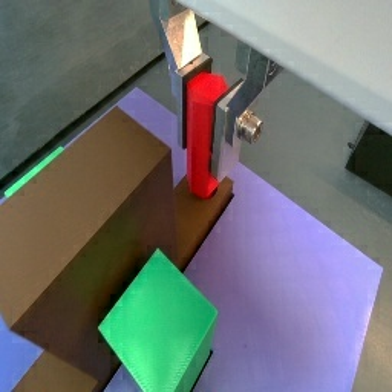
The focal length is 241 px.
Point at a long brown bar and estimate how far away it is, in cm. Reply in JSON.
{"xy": [92, 215], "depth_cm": 7.4}
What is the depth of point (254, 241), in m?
0.159
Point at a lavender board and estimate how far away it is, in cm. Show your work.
Location: (291, 260)
Endpoints: (188, 270), (370, 317)
Apparent size = √((370 - 188)² + (317 - 270)²) = 188 px
True size ≈ 10.7 cm
Distance = focal length × true size / apparent size = 241 × 10.7 / 188 = 13.7 cm
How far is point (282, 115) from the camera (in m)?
0.303
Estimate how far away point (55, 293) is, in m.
0.067
